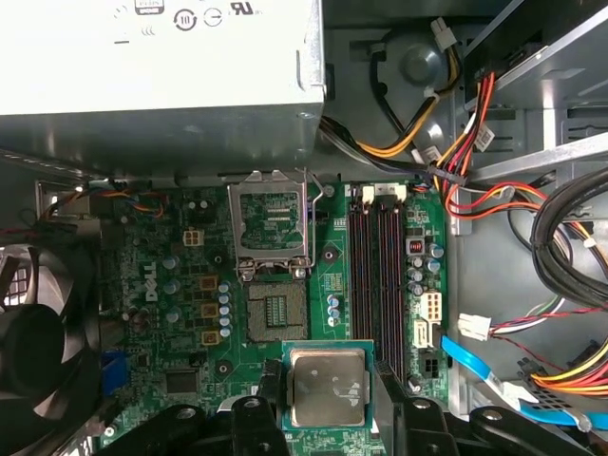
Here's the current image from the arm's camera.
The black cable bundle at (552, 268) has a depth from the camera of 0.224 m.
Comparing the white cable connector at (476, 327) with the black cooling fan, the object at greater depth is the white cable connector.
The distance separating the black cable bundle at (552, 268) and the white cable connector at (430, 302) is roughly 0.074 m.
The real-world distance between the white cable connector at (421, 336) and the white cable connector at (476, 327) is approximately 0.039 m.
